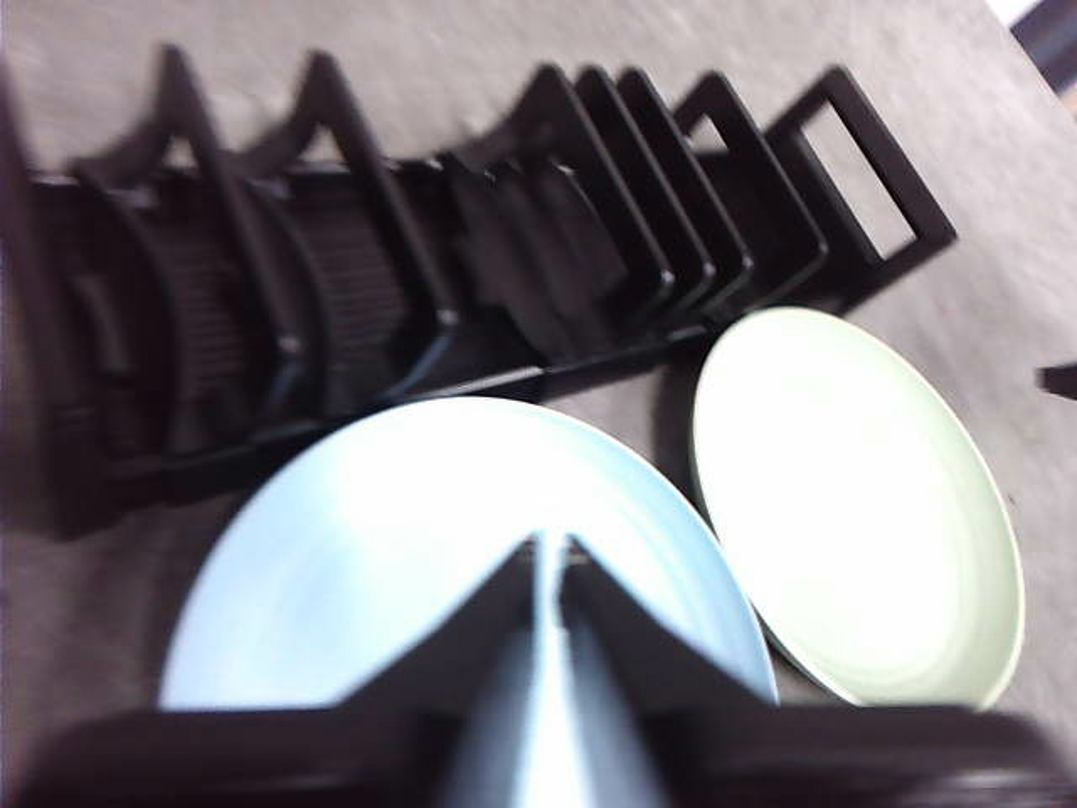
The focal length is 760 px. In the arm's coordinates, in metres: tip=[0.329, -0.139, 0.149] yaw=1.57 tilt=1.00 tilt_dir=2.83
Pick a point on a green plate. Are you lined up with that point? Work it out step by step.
Green plate: pixel (860, 489)
Where the gripper would land if lowered vertically: (357, 712)
Offset right in the picture ≈ 0.243 m
Offset up in the picture ≈ 0.126 m
Picture right, in the arm's axes = (cos(yaw), sin(yaw)) = (cos(1.57), sin(1.57)) = (0.001, 1.000)
Picture up, in the arm's axes = (-sin(yaw), cos(yaw)) = (-1.000, 0.001)
Move = offset right · picture right + offset up · picture up = 0.243 · (0.001, 1.000) + 0.126 · (-1.000, 0.001) = (-0.126, 0.243) m
Goal = tip + move = (0.329, -0.139) + (-0.126, 0.243) = (0.203, 0.104) m
Length of the move = √((-0.126)² + 0.243²) = 0.274 m
Lined up (within 0.02 m)? 0.274 ≥ 0.02, so no
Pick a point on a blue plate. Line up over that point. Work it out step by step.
Blue plate: pixel (421, 505)
Where the gripper would land if lowered vertically: (357, 712)
Offset right in the picture ≈ 0.012 m
Offset up in the picture ≈ 0.070 m
Picture right, in the arm's axes = (cos(yaw), sin(yaw)) = (cos(1.57), sin(1.57)) = (0.001, 1.000)
Picture up, in the arm's axes = (-sin(yaw), cos(yaw)) = (-1.000, 0.001)
Move = offset right · picture right + offset up · picture up = 0.012 · (0.001, 1.000) + 0.070 · (-1.000, 0.001) = (-0.070, 0.012) m
Goal = tip + move = (0.329, -0.139) + (-0.070, 0.012) = (0.259, -0.127) m
Length of the move = √((-0.070)² + 0.012²) = 0.071 m
Lined up before moving (within 0.02 m)? 0.071 ≥ 0.02, so no
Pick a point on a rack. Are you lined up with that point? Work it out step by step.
Rack: pixel (335, 288)
Where the gripper would land if lowered vertically: (357, 712)
Offset right in the picture ≈ -0.034 m
Offset up in the picture ≈ 0.133 m
Picture right, in the arm's axes = (cos(yaw), sin(yaw)) = (cos(1.57), sin(1.57)) = (0.001, 1.000)
Picture up, in the arm's axes = (-sin(yaw), cos(yaw)) = (-1.000, 0.001)
Move = offset right · picture right + offset up · picture up = -0.034 · (0.001, 1.000) + 0.133 · (-1.000, 0.001) = (-0.133, -0.034) m
Goal = tip + move = (0.329, -0.139) + (-0.133, -0.034) = (0.196, -0.173) m
Length of the move = √((-0.133)² + (-0.034)²) = 0.137 m
Lined up (within 0.02 m)? 0.137 ≥ 0.02, so no
